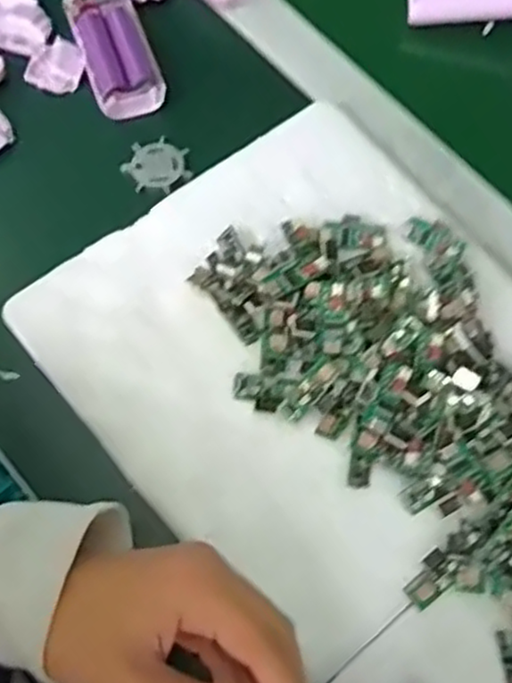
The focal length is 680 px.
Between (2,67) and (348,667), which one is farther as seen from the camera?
(2,67)

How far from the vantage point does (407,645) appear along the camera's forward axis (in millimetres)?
326

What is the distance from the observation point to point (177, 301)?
1.312ft

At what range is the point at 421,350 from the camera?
0.38 metres

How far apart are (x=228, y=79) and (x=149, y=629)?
0.36 m

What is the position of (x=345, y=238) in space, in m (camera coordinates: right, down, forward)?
(0.054, -0.060, 0.413)

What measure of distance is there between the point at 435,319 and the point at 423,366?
0.097 feet

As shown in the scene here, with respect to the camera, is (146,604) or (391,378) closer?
(146,604)

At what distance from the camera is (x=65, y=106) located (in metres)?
0.48

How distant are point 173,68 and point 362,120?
0.444 ft

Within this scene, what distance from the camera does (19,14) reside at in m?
0.50

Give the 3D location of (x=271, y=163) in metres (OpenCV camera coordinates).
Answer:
(0.011, -0.112, 0.452)

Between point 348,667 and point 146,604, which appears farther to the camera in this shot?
point 348,667

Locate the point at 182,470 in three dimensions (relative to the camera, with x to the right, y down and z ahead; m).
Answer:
(-0.038, 0.069, 0.359)

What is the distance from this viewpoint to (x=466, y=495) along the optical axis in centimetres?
34.3

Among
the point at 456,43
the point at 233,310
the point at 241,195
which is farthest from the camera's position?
the point at 456,43

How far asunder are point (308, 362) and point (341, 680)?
0.17 m

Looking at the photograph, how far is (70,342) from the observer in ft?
1.29

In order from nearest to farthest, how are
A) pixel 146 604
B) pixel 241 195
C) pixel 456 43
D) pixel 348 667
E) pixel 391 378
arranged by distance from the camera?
pixel 146 604, pixel 348 667, pixel 391 378, pixel 241 195, pixel 456 43

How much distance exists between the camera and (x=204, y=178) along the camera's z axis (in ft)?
1.46

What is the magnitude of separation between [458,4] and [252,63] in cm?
15.2

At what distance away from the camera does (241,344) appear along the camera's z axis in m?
0.39

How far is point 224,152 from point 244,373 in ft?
0.52
